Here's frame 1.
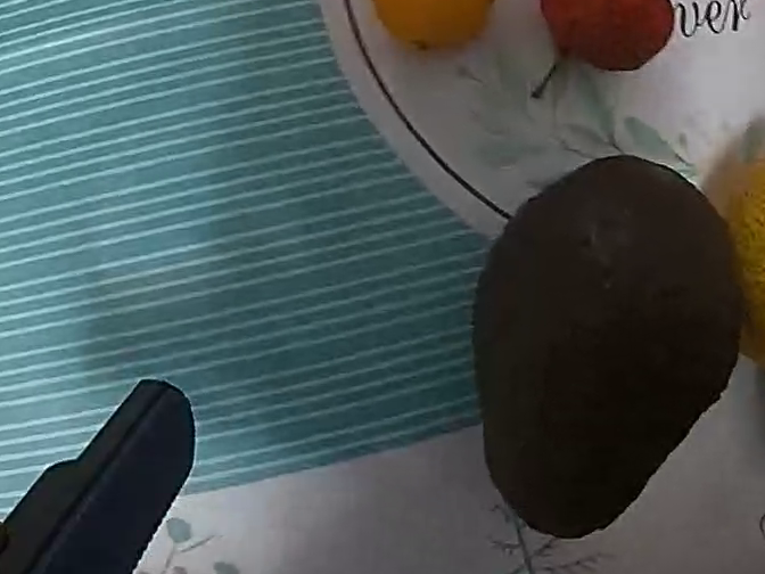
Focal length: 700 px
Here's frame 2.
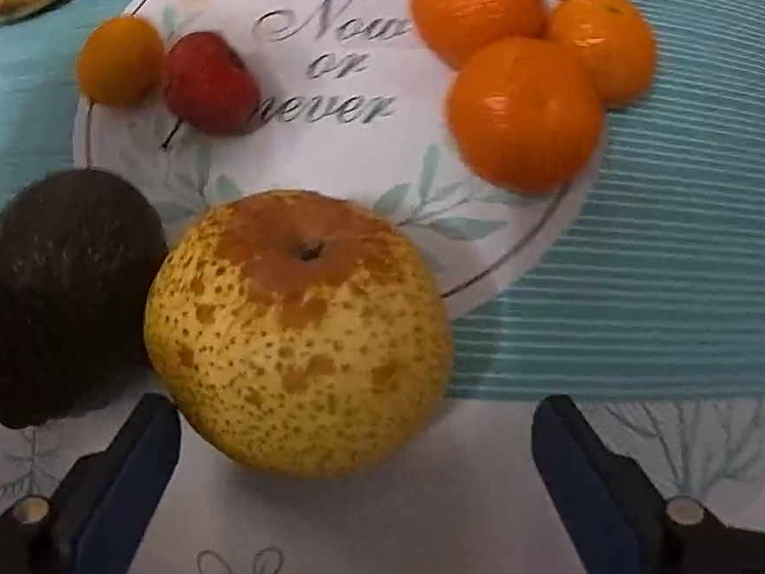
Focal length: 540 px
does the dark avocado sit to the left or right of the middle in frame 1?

right

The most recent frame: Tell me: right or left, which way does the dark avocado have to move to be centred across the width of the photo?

right

